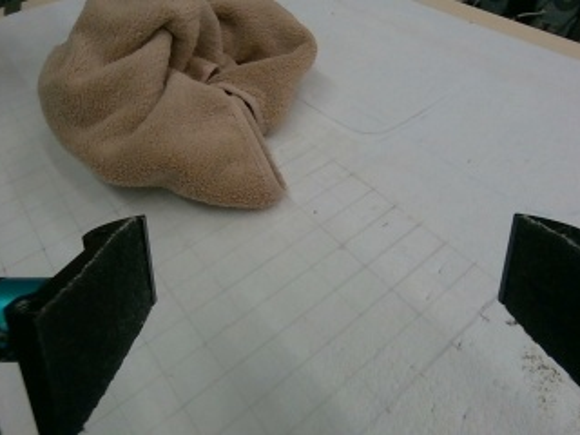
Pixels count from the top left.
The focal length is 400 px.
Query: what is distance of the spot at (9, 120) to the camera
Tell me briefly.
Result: Somewhere near 13.0 in.
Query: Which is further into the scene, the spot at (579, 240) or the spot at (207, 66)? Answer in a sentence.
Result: The farther one is the spot at (207, 66).
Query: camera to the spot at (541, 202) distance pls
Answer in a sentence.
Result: I'd say 9.9 in.
